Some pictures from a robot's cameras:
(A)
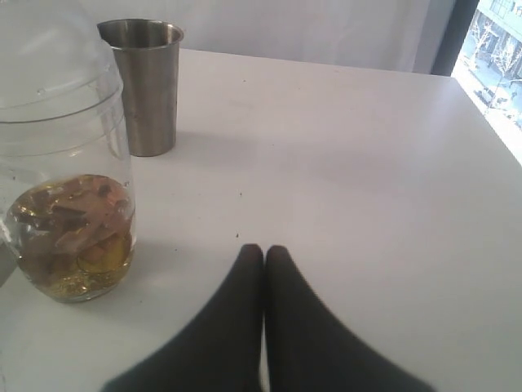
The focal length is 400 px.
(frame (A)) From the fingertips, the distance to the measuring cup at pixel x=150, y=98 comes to 32 cm.
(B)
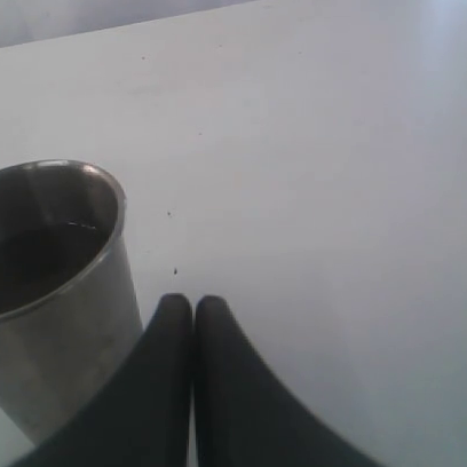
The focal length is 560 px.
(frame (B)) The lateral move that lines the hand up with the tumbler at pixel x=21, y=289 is 7 cm to the left.
